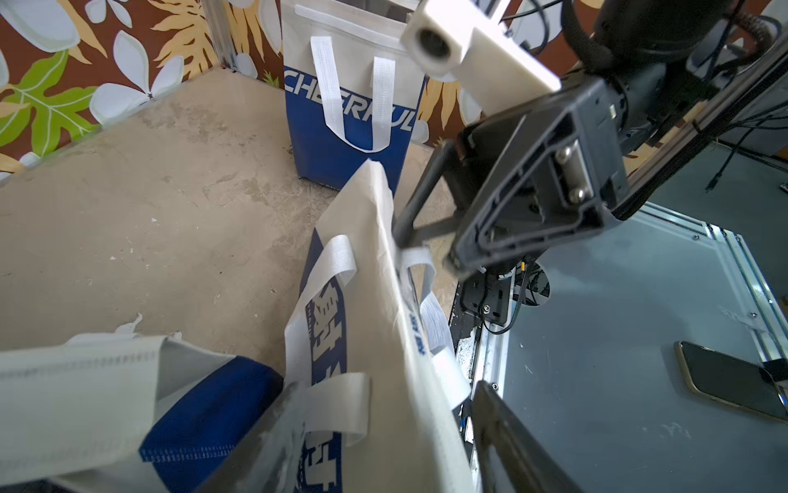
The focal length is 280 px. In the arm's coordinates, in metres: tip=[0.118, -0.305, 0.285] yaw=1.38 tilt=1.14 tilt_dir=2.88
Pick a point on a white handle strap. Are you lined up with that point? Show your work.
White handle strap: pixel (321, 42)
Where the gripper would land if lowered straight down: (378, 417)
Error right in the picture ≈ -0.082 m
Error up in the picture ≈ 0.364 m
Picture right, in the arm's axes = (cos(yaw), sin(yaw)) = (cos(1.38), sin(1.38)) = (0.190, 0.982)
Picture up, in the arm's axes = (-sin(yaw), cos(yaw)) = (-0.982, 0.190)
Move = error right * picture right + error up * picture up = -0.082 * (0.190, 0.982) + 0.364 * (-0.982, 0.190) = (-0.373, -0.011) m
New position = tip + move = (0.118, -0.305) + (-0.373, -0.011) = (-0.255, -0.316) m
Distance to move = sqrt((-0.373)^2 + (-0.011)^2) = 0.373 m
Lined up (within 0.02 m)? 0.373 >= 0.02, so no
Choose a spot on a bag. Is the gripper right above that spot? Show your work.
Bag: pixel (354, 81)
Where the gripper would land if lowered straight down: (378, 417)
Error right in the picture ≈ -0.040 m
Error up in the picture ≈ 0.357 m
Picture right, in the arm's axes = (cos(yaw), sin(yaw)) = (cos(1.38), sin(1.38)) = (0.190, 0.982)
Picture up, in the arm's axes = (-sin(yaw), cos(yaw)) = (-0.982, 0.190)
Move = error right * picture right + error up * picture up = -0.040 * (0.190, 0.982) + 0.357 * (-0.982, 0.190) = (-0.358, 0.029) m
New position = tip + move = (0.118, -0.305) + (-0.358, 0.029) = (-0.240, -0.276) m
Distance to move = sqrt((-0.358)^2 + 0.029^2) = 0.359 m
Lined up (within 0.02 m)? 0.359 >= 0.02, so no
